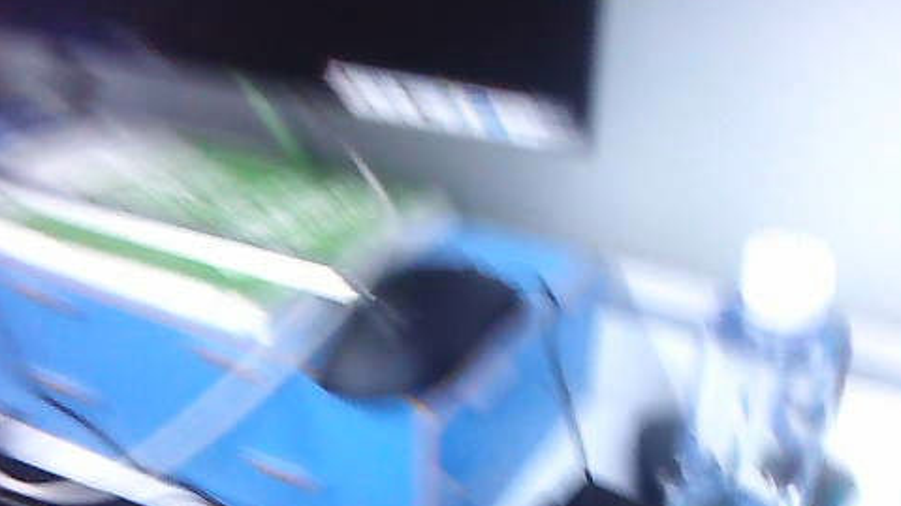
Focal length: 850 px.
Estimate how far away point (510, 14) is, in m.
0.418
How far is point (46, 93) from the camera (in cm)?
63.6
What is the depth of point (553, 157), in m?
0.555
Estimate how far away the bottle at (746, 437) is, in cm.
33.1
